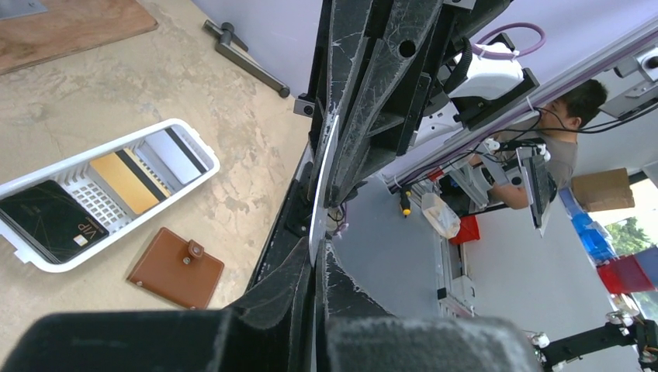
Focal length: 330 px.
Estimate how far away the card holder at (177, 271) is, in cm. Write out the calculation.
Actual size: about 10.2 cm
Edge pixels: (144, 253), (215, 287)
Size in the image = sqrt((215 - 144)^2 + (287 - 253)^2) = 79 px
Depth = focal length * actual size / size in the image = 330 * 10.2 / 79 = 42.6 cm
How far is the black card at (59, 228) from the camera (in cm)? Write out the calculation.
Actual size: about 8.6 cm
Edge pixels: (20, 191), (82, 250)
Size in the image = sqrt((82 - 20)^2 + (250 - 191)^2) = 86 px
Depth = focal length * actual size / size in the image = 330 * 8.6 / 86 = 33.0 cm
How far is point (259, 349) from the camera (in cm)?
4.5
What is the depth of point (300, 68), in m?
0.824
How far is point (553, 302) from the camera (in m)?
2.301
